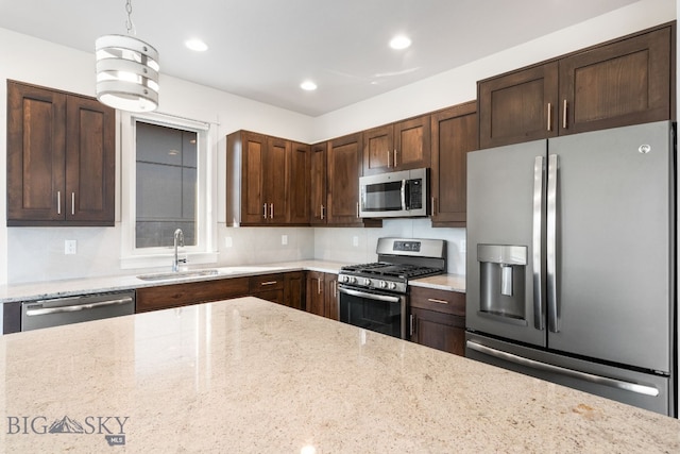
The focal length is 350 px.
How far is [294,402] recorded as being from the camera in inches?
31.5

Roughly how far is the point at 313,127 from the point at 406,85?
1502 mm

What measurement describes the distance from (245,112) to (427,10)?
7.63 ft

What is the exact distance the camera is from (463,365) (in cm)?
103

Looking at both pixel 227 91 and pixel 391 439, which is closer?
pixel 391 439

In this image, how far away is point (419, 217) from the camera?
3.27 m

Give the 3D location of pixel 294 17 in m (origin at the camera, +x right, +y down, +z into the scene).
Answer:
(-0.31, -1.45, 2.44)

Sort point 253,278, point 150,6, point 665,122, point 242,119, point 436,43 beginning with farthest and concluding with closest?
1. point 242,119
2. point 253,278
3. point 436,43
4. point 150,6
5. point 665,122

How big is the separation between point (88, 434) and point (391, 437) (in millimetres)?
583

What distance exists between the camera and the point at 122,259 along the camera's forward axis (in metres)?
3.12

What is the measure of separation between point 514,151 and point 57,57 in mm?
3470

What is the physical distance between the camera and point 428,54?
296cm

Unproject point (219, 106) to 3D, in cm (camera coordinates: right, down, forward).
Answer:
(-128, -128, 374)

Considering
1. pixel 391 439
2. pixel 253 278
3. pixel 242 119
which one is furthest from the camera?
pixel 242 119

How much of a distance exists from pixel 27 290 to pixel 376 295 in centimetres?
246

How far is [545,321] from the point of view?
189cm

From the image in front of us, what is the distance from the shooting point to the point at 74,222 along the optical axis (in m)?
2.59

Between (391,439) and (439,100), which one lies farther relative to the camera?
(439,100)

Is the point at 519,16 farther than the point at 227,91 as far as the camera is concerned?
No

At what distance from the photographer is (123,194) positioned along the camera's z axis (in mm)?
3139

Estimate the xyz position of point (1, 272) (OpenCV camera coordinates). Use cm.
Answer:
(-247, 33, 256)

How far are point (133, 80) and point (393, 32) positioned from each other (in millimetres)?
2006

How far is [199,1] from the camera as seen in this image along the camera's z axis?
7.36 ft
